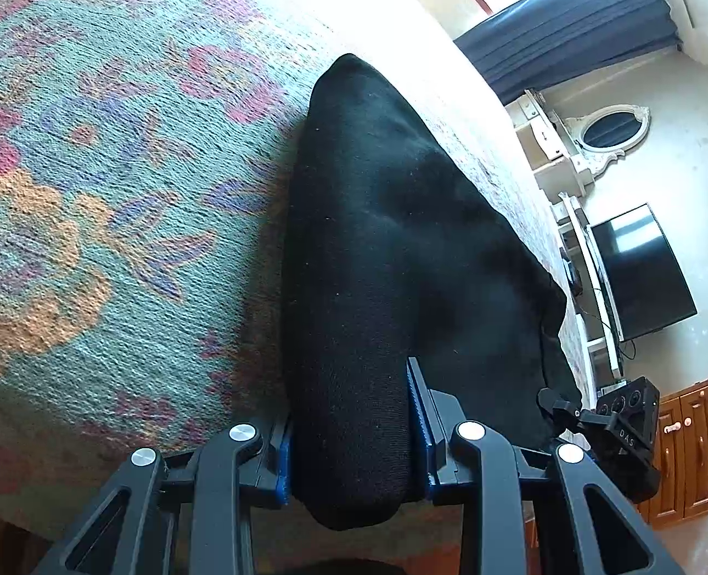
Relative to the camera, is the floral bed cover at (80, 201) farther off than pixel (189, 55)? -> No
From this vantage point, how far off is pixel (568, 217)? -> Approximately 1992mm.
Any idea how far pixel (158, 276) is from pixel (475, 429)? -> The distance is about 116mm.
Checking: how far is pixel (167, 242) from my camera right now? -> It's roughly 117mm from the lens.
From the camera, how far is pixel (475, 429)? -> About 82mm from the camera.
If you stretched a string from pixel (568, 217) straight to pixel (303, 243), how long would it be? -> About 2450mm.
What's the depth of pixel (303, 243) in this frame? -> Somewhere near 127mm.
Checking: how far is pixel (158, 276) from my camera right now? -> Estimated at 110mm.
